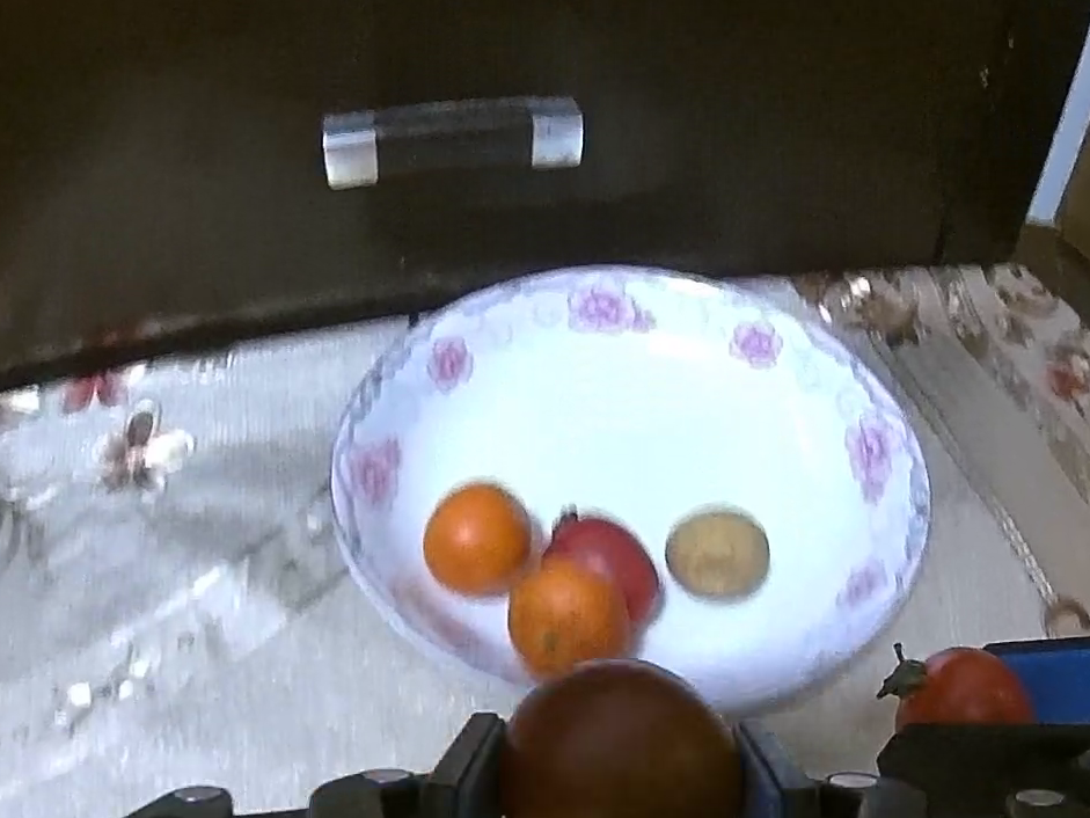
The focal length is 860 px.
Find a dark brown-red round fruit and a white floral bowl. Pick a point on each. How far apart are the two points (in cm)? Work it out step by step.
Dark brown-red round fruit: pixel (620, 778), depth ~ 12.0 cm
White floral bowl: pixel (728, 393), depth ~ 30.6 cm
Offset in the image plane ~ 9.5 cm
Depth offset = 30.6 - 12.0 = 18.6 cm
Straight-line distance = sqrt(offset in the image plane**2 + depth offset**2) = sqrt(9.5**2 + 18.6**2) = 20.9 cm
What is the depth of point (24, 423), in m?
0.280
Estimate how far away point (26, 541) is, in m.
0.251
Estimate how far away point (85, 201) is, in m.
0.251
